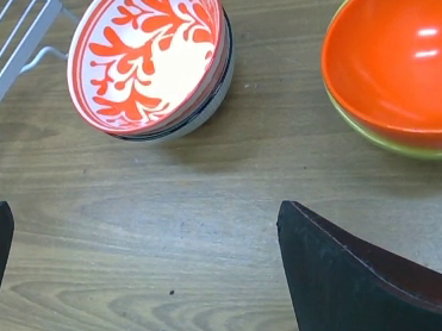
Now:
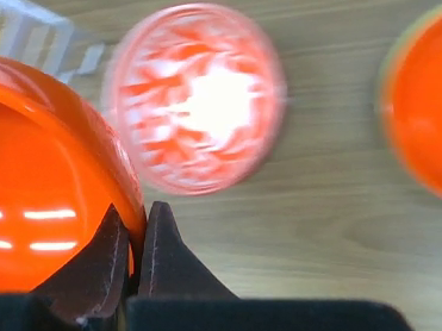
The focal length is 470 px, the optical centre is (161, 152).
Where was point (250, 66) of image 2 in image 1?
[207, 32]
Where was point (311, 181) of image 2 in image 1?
[259, 165]
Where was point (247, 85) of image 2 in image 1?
[202, 53]
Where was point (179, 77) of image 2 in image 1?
[143, 48]
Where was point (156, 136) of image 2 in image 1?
[109, 95]
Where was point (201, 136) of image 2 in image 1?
[154, 102]
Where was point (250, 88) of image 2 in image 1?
[205, 55]
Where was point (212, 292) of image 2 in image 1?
on the gripper
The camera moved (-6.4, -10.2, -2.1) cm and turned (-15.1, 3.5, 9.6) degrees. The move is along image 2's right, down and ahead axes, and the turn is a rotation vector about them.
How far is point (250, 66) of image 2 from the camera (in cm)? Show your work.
Match in image 1: (207, 32)
Lens distortion: small
Without the rotation = (207, 32) rotated by (15.1, -3.5, -9.6) degrees = (148, -116)
Shift in y = -116 - 66 = -182 px
Pixels from centre = -116 - 152 = -268 px
Depth = (focal length · move down - pixels from centre · move ahead) / shift = (470 · (-10.2) - (-268) · (-2.1)) / (-182) = (-4794 - 562.8) / (-182) = -5356.8 / (-182) = 29.4 cm
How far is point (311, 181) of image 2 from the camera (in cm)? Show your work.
Match in image 1: (259, 165)
Lens distortion: small
Without the rotation = (259, 165) rotated by (15.1, -3.5, -9.6) degrees = (222, 25)
Shift in y = 25 - 181 = -156 px
Pixels from centre = 25 - 152 = -127 px
Depth = (focal length · move down - pixels from centre · move ahead) / shift = (470 · (-10.2) - (-127) · (-2.1)) / (-156) = (-4794 - 266.7) / (-156) = -5060.7 / (-156) = 32.4 cm
